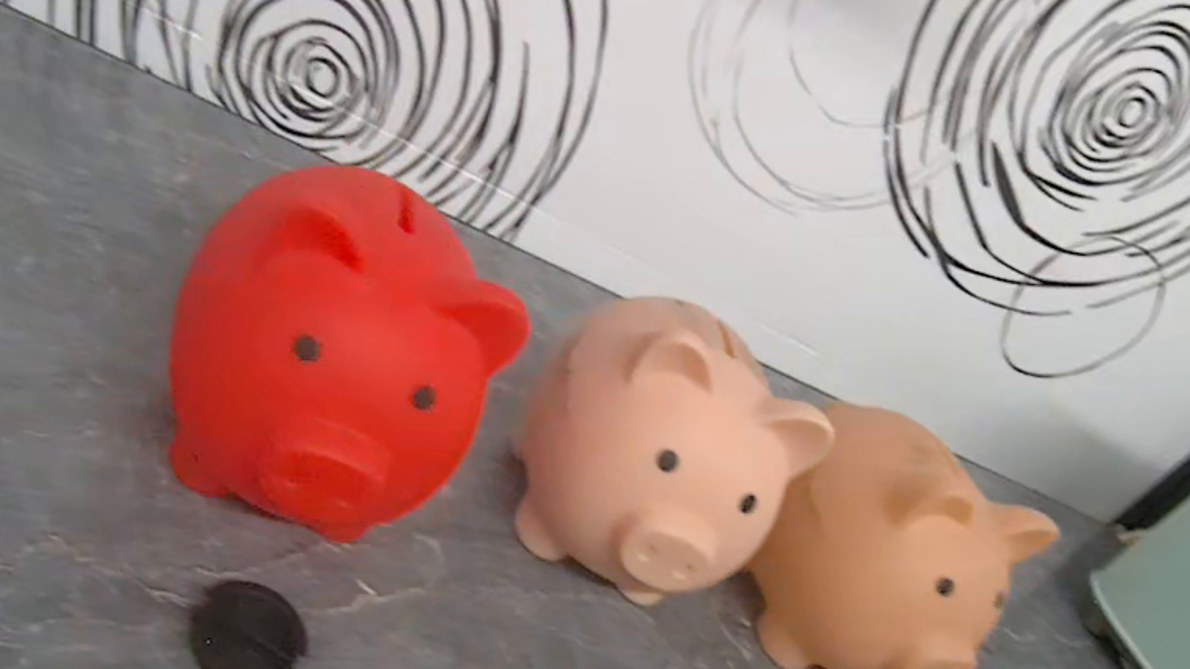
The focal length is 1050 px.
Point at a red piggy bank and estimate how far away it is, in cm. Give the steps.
Position in the image: (348, 334)
Opposite edges: (185, 277), (475, 431)
Span in the image = sqrt((475 - 185)^2 + (431 - 277)^2) = 328 px
Actual span ≈ 9.9 cm
Depth = focal length * actual span / span in the image = 1050 * 9.9 / 328 = 31.7 cm
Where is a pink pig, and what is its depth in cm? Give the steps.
Position in the image: (660, 438)
Opposite edges: (580, 562), (737, 339)
Span in the image = sqrt((737 - 580)^2 + (562 - 339)^2) = 273 px
Actual span ≈ 9.8 cm
Depth = focal length * actual span / span in the image = 1050 * 9.8 / 273 = 37.7 cm
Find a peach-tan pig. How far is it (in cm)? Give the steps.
Position in the image: (888, 555)
Opposite edges: (820, 668), (954, 456)
Span in the image = sqrt((954 - 820)^2 + (668 - 456)^2) = 251 px
Actual span ≈ 10.1 cm
Depth = focal length * actual span / span in the image = 1050 * 10.1 / 251 = 42.3 cm
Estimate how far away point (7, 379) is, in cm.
33.6
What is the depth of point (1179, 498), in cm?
85.3
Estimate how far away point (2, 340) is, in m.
0.346
